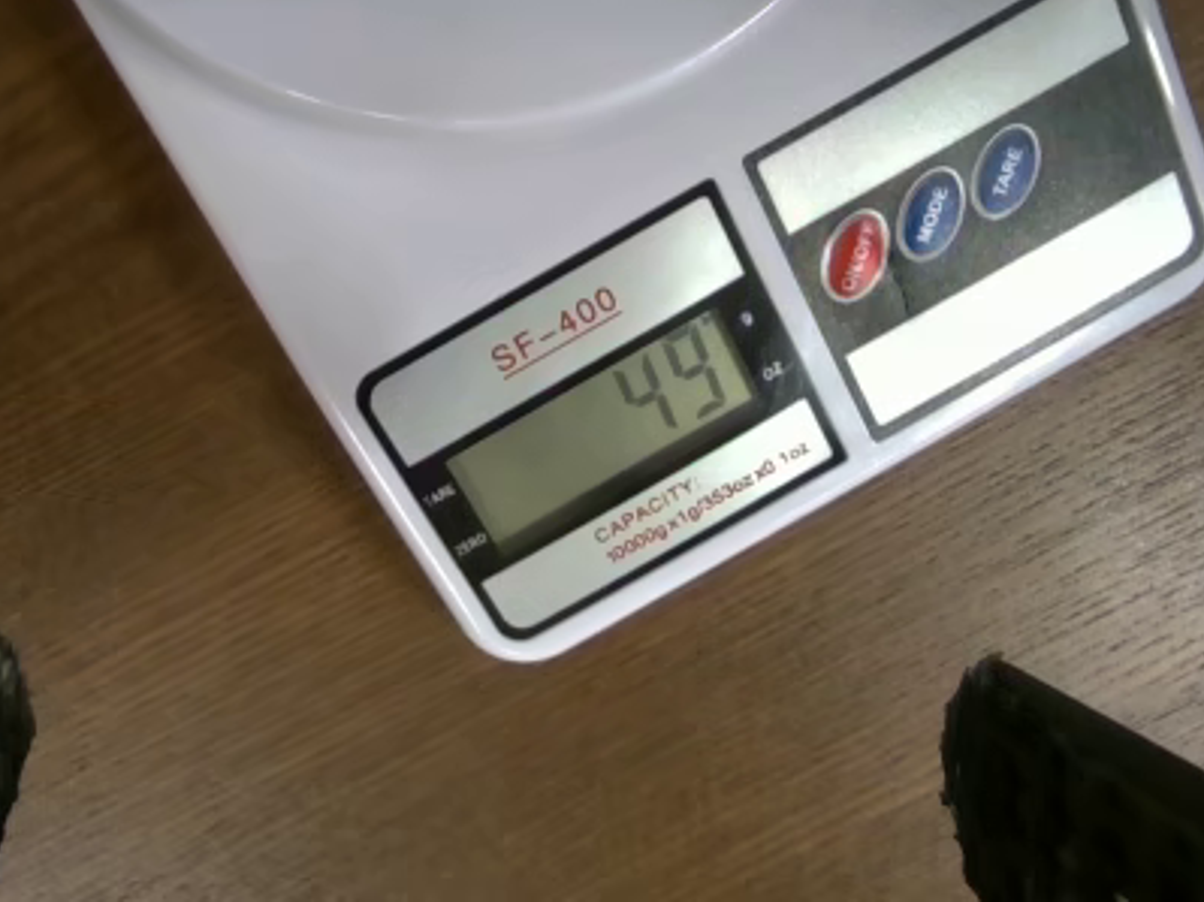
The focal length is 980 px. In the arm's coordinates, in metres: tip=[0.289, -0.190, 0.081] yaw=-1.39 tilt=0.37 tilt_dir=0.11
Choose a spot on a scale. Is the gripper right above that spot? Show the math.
Scale: pixel (689, 188)
Spot straight below the gripper: (487, 522)
Error right in the picture ≈ 0.033 m
Error up in the picture ≈ 0.056 m
Picture right, in the arm's axes = (cos(yaw), sin(yaw)) = (cos(-1.39), sin(-1.39)) = (0.180, -0.984)
Picture up, in the arm's axes = (-sin(yaw), cos(yaw)) = (0.984, 0.180)
Move = error right × picture right + error up × picture up = 0.033 × (0.180, -0.984) + 0.056 × (0.984, 0.180) = (0.061, -0.022) m
Target = tip + move = (0.289, -0.190) + (0.061, -0.022) = (0.350, -0.212) m
Length of the move = √(0.061² + (-0.022)²) = 0.065 m
Lined up (within 0.02 m)? 0.065 ≥ 0.02, so no
